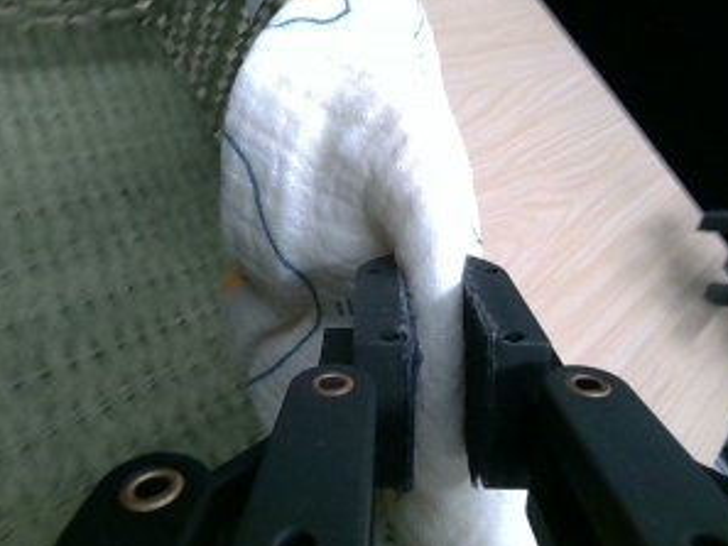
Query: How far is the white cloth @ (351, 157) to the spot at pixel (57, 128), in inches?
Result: 9 in.
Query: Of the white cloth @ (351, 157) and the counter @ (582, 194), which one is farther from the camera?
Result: The counter.
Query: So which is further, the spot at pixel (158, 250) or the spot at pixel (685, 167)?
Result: The spot at pixel (685, 167).
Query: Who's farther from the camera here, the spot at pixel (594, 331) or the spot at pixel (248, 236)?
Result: The spot at pixel (594, 331).
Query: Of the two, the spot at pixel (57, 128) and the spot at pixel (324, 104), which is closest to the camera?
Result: The spot at pixel (324, 104).
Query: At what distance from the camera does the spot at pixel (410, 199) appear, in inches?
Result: 4 in.
